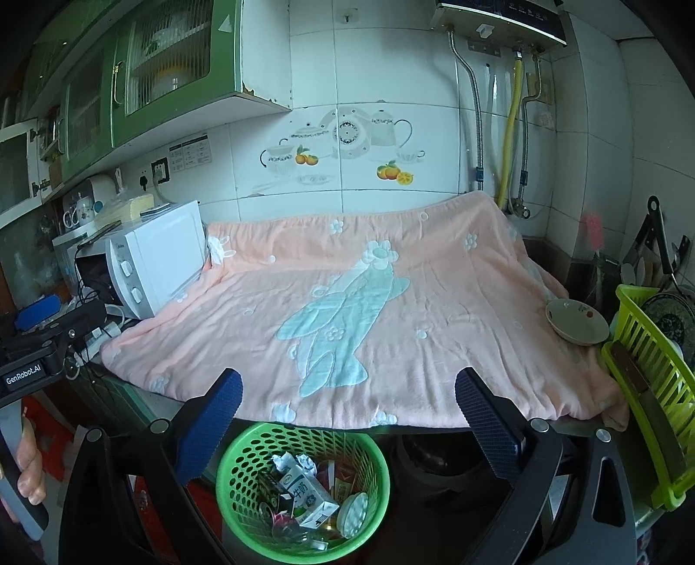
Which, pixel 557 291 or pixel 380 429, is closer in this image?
pixel 380 429

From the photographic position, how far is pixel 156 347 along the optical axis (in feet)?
1.569

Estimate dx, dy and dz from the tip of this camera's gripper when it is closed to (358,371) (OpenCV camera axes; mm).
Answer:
(19, 89, 304)

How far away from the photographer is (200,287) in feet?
2.139

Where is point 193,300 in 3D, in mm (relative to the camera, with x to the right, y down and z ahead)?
(-404, 13, 623)

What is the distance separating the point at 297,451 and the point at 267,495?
12.4 centimetres

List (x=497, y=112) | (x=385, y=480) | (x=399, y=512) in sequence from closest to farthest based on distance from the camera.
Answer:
(x=385, y=480) < (x=497, y=112) < (x=399, y=512)

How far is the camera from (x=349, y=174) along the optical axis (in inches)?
26.57

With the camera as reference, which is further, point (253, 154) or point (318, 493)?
point (253, 154)

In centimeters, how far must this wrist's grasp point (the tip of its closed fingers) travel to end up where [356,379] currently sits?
30.4

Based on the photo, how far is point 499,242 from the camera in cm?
58.3

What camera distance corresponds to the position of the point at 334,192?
2.309 ft

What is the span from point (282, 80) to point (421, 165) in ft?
1.407

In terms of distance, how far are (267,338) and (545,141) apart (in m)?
0.902

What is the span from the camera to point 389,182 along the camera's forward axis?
2.208ft

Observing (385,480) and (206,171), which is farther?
(206,171)

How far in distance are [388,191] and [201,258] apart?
1.903 feet

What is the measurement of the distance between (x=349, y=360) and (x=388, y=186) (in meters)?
0.478

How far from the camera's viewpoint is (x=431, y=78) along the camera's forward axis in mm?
501

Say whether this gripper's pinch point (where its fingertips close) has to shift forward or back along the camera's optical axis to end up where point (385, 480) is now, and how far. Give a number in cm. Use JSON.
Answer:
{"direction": "forward", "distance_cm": 19.0}

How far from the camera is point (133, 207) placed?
1.869 feet

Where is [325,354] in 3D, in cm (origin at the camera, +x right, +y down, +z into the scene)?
(-3.8, 10.5, 47.5)

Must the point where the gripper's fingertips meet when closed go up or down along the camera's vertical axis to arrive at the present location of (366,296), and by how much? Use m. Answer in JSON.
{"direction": "up", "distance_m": 0.035}

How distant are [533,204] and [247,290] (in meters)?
0.864

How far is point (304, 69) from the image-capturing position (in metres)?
0.522

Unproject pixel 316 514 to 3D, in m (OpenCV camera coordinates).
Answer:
(-0.047, 0.335, 0.308)

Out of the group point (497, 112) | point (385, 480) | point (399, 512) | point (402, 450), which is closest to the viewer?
point (385, 480)
